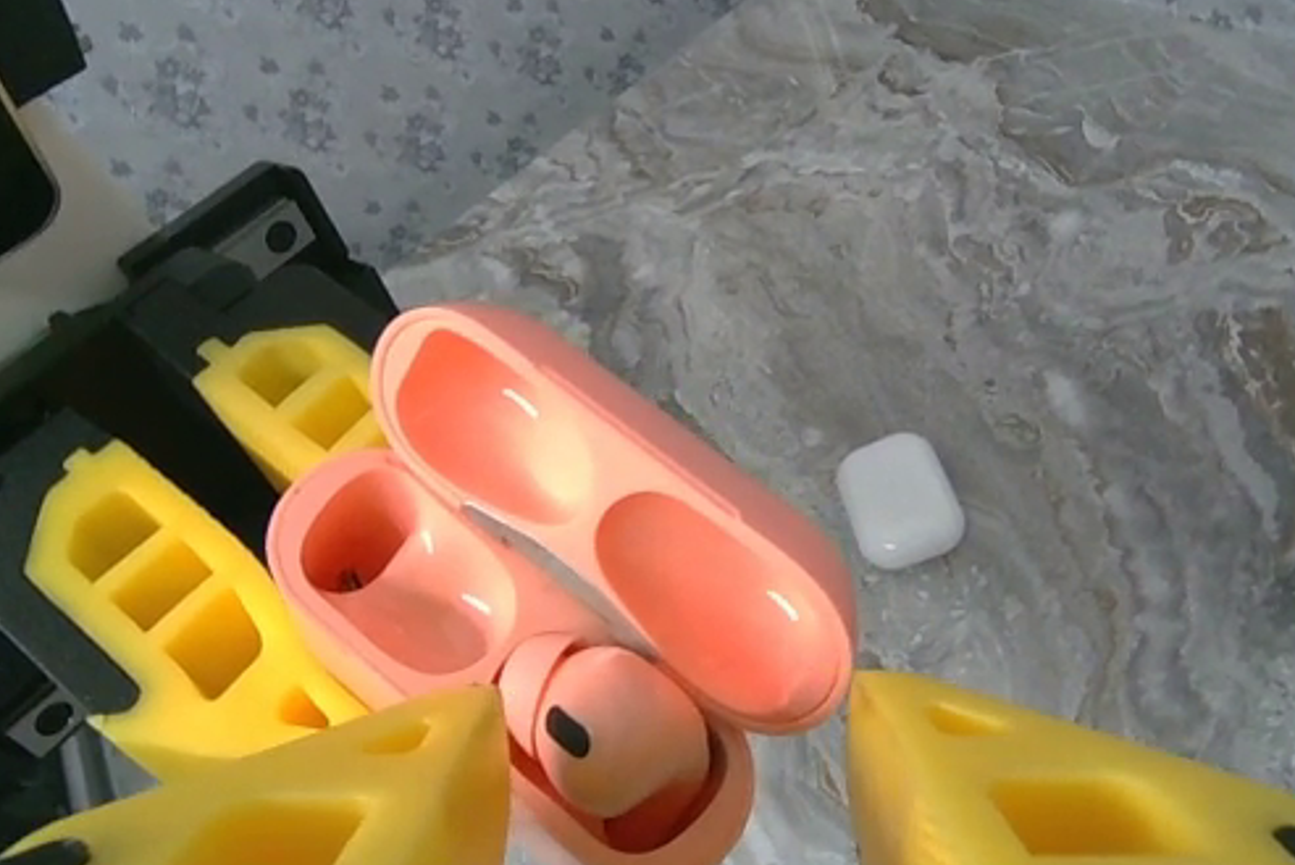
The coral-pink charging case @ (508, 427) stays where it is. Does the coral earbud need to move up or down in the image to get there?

up

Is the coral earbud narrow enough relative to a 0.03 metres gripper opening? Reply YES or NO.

YES

